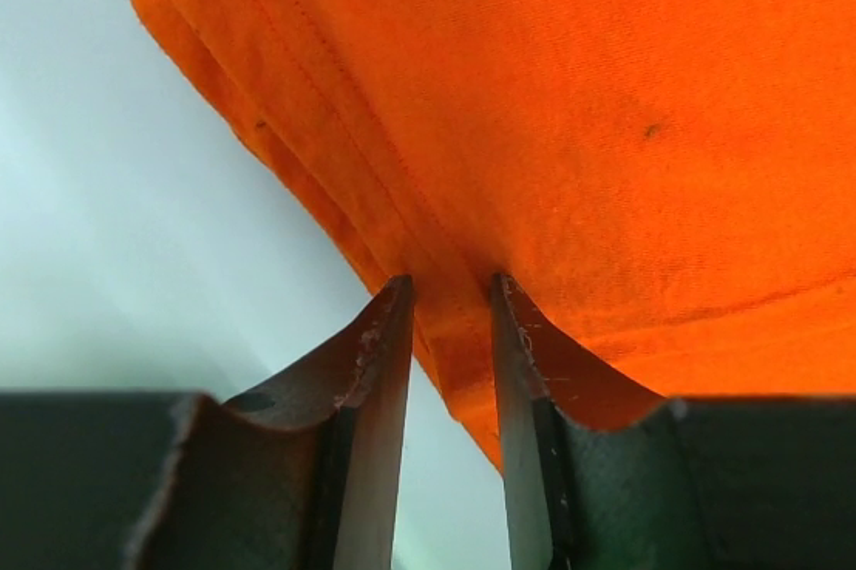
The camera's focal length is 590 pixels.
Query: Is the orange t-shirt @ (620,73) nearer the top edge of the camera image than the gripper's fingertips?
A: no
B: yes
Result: B
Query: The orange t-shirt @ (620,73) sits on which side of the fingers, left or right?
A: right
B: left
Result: A
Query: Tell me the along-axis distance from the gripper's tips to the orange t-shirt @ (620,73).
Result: 0.020 metres
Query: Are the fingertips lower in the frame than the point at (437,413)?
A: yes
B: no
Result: B
